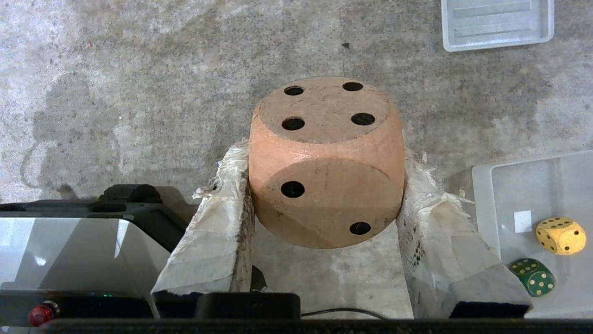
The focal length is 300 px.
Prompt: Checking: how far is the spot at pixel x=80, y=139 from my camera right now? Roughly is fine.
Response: 60 centimeters

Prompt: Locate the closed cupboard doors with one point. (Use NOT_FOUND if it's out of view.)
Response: NOT_FOUND

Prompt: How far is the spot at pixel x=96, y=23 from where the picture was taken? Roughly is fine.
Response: 57 centimeters

